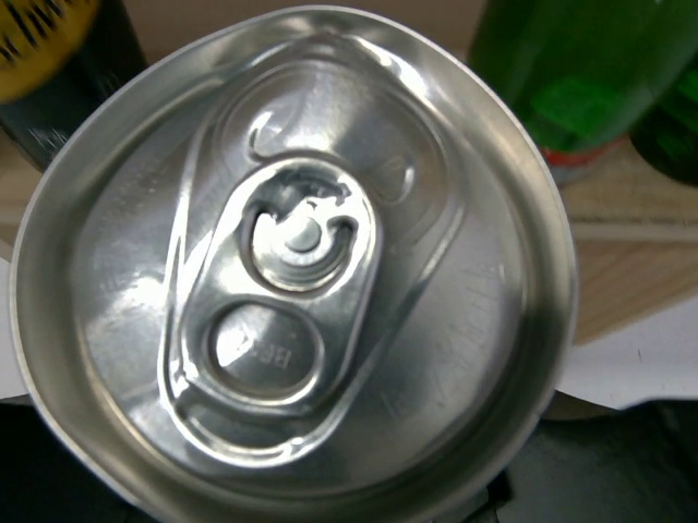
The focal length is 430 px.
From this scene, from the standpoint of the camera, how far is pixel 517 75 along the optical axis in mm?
138

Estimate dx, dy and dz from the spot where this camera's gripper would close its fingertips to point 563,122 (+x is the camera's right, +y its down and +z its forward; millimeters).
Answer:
(78, -65, -7)

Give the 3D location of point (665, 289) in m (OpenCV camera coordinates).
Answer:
(0.211, 0.017, 0.280)

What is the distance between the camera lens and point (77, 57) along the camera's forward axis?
0.13m

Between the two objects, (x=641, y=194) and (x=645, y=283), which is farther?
(x=645, y=283)

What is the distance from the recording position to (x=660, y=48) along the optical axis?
0.12 meters

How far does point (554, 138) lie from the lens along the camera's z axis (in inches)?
5.86

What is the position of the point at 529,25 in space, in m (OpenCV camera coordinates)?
(0.054, -0.071, 0.125)

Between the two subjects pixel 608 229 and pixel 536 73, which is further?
pixel 608 229

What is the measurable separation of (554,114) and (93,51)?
15.2 cm

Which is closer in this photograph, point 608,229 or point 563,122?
point 563,122

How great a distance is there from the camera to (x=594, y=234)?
19.1 centimetres

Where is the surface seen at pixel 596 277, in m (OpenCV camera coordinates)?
(0.202, 0.011, 0.345)

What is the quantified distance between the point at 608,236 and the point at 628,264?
147mm

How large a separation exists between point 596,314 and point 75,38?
37.6 centimetres

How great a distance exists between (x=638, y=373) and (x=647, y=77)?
0.34 meters

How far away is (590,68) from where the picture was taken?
12.4 cm

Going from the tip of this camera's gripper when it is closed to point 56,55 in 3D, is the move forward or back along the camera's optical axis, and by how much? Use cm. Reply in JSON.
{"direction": "back", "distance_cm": 2.2}

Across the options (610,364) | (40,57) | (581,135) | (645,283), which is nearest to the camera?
(40,57)

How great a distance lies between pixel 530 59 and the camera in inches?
5.16

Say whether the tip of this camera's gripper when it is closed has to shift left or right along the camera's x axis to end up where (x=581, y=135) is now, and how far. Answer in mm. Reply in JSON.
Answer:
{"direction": "right", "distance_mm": 87}

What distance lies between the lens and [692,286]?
26.2cm

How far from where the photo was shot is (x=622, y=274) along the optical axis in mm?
316

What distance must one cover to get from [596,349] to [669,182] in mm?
230

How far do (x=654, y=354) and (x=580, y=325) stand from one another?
84mm

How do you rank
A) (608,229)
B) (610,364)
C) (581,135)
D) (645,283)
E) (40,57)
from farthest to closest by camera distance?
1. (610,364)
2. (645,283)
3. (608,229)
4. (581,135)
5. (40,57)

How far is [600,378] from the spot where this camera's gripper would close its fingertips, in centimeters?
32.7
